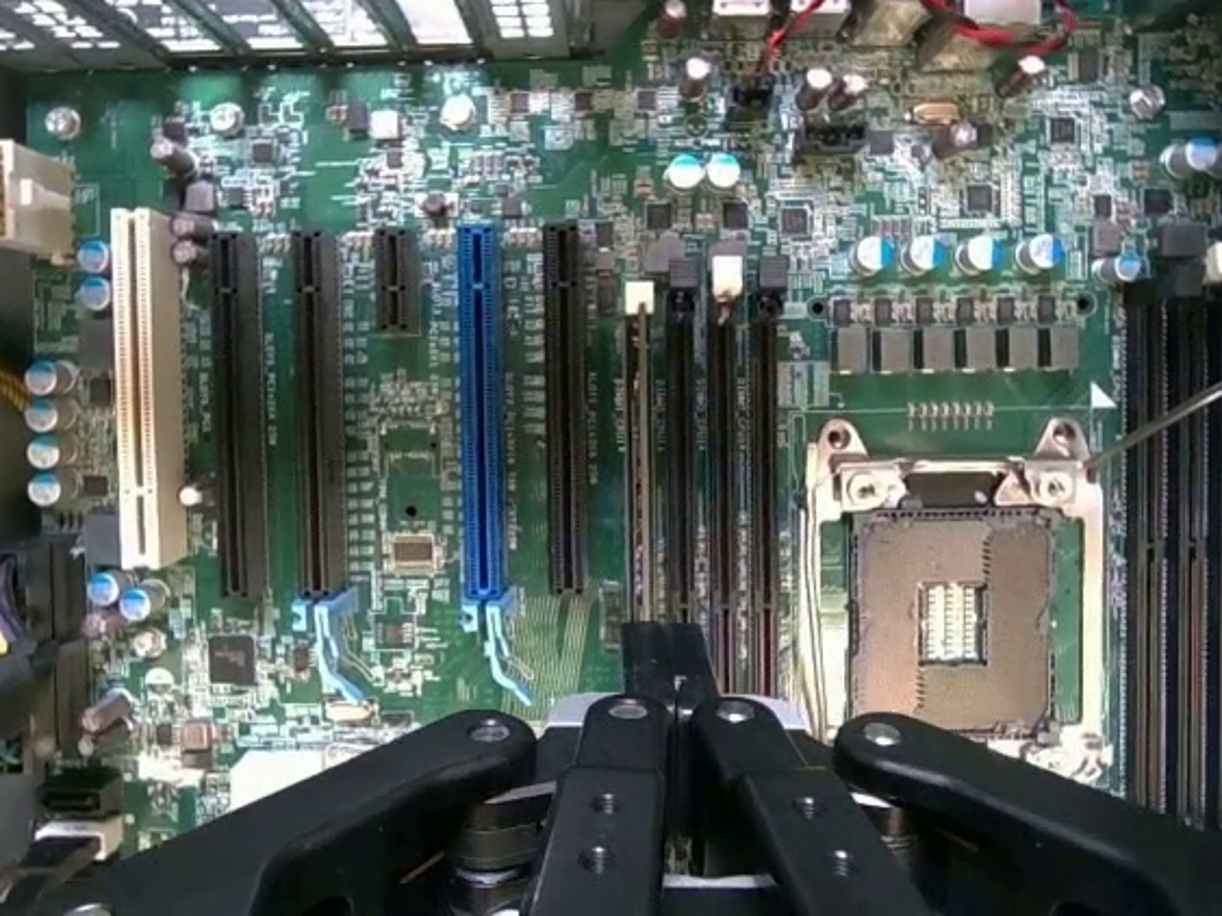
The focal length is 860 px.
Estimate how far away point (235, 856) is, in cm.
7.8
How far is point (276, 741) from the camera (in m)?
0.218
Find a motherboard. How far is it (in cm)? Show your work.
Position in the image: (478, 365)
Opposite edges: (44, 430), (1130, 365)
Size in pixels = √((1130 - 44)² + (430 - 365)²) = 1088 px
Actual size ≈ 27.2 cm
Distance = focal length · actual size / size in pixels = 860 · 27.2 / 1088 = 21.5 cm
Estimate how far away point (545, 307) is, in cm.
20.5
